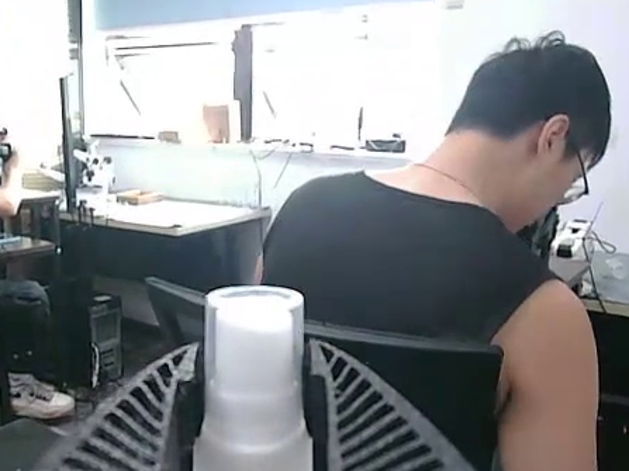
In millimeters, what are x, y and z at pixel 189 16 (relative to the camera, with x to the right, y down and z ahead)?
(-556, -973, 2832)

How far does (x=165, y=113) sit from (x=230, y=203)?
603 millimetres

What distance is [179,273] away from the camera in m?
2.634

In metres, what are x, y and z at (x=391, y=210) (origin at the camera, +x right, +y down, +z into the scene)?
(0.088, -0.029, 0.729)

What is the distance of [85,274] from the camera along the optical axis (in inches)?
94.63

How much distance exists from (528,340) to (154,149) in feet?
8.680

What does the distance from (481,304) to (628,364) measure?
1.069 meters

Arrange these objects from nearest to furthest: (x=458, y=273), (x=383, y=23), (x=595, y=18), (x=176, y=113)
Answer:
(x=458, y=273)
(x=595, y=18)
(x=383, y=23)
(x=176, y=113)

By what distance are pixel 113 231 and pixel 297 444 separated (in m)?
2.496

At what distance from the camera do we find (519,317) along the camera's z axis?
638 millimetres

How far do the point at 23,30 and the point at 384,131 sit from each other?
78.69 inches

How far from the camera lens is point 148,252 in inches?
100.99

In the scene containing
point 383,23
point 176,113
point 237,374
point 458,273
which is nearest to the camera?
point 237,374

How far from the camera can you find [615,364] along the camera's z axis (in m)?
1.548

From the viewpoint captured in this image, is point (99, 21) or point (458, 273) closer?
point (458, 273)

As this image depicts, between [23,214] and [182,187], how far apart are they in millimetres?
774

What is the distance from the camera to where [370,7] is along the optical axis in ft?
7.751

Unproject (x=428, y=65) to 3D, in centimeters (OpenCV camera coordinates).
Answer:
(39.7, -59.5, 226.4)

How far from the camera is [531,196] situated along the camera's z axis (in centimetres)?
74.3

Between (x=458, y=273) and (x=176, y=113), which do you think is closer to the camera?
(x=458, y=273)

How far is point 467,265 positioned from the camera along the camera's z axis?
67.3cm

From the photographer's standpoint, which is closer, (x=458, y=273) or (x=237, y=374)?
(x=237, y=374)

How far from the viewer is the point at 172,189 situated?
3003 mm
